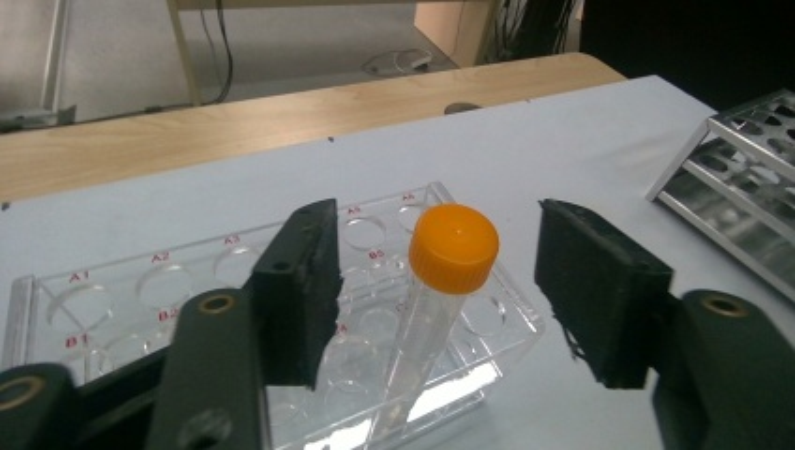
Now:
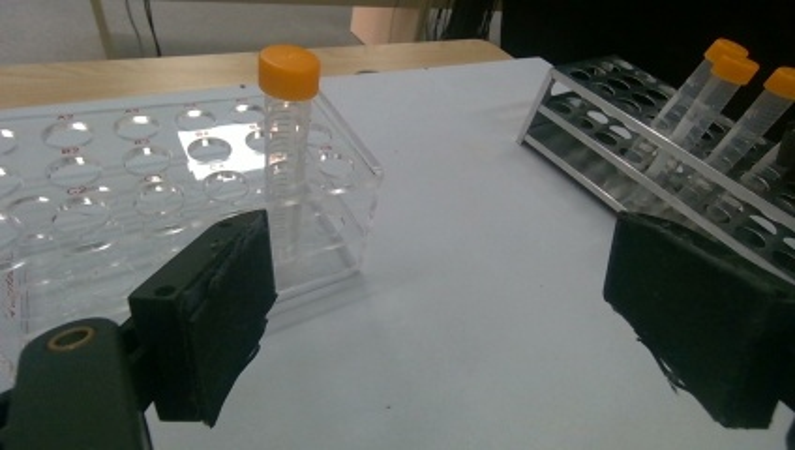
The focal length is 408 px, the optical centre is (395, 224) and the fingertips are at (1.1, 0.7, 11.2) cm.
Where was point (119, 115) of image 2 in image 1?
[218, 247]
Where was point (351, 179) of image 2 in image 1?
[504, 338]
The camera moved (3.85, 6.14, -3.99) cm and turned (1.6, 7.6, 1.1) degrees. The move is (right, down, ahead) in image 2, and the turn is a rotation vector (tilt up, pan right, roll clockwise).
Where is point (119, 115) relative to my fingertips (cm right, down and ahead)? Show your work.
In image 1: (218, 247)
Lens distortion: small
Without the rotation = (218, 247) rotated by (-1.6, -7.6, -1.1) degrees = (149, 265)
Shift in y = 265 - 115 = 150 px
Pixels from centre = 265 - 224 = 41 px
Depth = (focal length * move down - pixels from centre * move ahead) / shift = (408 * 6.14 - 41 * (-3.99)) / 150 = (2505.12 - (-163.59)) / 150 = 2668.71 / 150 = 17.8 cm
Right of the camera: about -12.2 cm
Down from the camera: about -4.8 cm
From the fingertips = (right, down, depth) - fingertips = (-12.2, -4.8, 17.8) - (1.1, 0.7, 11.2) = (-13.3, -5.5, 6.6) cm
If I closed now, would that point be between the fingertips? no
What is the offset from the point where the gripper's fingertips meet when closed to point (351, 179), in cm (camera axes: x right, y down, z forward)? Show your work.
In image 1: (504, 338)
Lens distortion: small
Without the rotation = (504, 338) rotated by (-1.6, -7.6, -1.1) degrees = (451, 346)
Shift in y = 346 - 179 = 167 px
Pixels from centre = 346 - 224 = 122 px
Depth = (focal length * move down - pixels from centre * move ahead) / shift = (408 * 6.14 - 122 * (-3.99)) / 167 = (2505.12 - (-486.78)) / 167 = 2991.9 / 167 = 17.9 cm
Right of the camera = (x - centre x) * depth / focal length = (351 - 395) * 17.9 / 408 = -1.9 cm
Down from the camera = (y - centre y) * depth / focal length = (179 - 224) * 17.9 / 408 = -2.0 cm
From the fingertips = (right, down, depth) - fingertips = (-1.9, -2.0, 17.9) - (1.1, 0.7, 11.2) = (-3.0, -2.7, 6.7) cm
If I closed now, would that point be between the fingertips? no
